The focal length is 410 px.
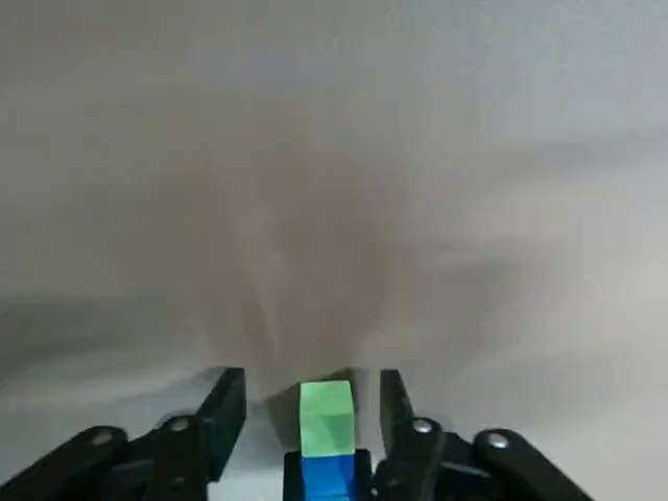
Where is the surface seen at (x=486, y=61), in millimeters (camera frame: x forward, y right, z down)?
(127, 48, -62)

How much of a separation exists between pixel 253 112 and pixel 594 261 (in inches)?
5.29

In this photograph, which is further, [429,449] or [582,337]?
[582,337]

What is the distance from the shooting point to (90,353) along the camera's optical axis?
0.150 m

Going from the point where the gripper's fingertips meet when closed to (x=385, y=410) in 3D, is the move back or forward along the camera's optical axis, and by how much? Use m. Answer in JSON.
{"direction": "back", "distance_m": 0.032}

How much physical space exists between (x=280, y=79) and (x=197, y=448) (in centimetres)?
10.5

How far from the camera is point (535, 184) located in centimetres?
14.0

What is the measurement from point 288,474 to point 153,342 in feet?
0.228

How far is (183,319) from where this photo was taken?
14.8 cm

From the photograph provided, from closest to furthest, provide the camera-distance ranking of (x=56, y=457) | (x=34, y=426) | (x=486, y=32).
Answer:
(x=56, y=457) < (x=486, y=32) < (x=34, y=426)

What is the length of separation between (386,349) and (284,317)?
0.042 m

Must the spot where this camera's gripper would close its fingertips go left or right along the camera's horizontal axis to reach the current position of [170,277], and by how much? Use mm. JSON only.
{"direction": "left", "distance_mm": 50}

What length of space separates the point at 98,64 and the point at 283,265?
8.4 cm

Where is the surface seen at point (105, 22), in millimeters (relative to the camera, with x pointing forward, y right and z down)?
(116, -67, -68)

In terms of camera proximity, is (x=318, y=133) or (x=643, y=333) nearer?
(x=318, y=133)

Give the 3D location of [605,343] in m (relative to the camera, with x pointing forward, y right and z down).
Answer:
(0.164, 0.110, 0.036)

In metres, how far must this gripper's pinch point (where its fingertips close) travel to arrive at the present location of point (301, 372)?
0.008

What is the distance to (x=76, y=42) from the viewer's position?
0.118m

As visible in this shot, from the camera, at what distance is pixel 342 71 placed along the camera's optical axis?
0.125m

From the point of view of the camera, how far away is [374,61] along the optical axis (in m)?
0.125

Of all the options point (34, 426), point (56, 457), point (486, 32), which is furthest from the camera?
point (34, 426)

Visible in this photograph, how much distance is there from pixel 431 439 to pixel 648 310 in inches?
4.73

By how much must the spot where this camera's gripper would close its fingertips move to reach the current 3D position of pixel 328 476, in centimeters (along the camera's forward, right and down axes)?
(-1.6, 0.6, 2.6)

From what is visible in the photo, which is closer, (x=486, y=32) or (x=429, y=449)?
(x=429, y=449)

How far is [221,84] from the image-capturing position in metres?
0.124

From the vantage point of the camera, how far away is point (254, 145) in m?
0.130

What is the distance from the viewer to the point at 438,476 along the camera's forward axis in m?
0.087
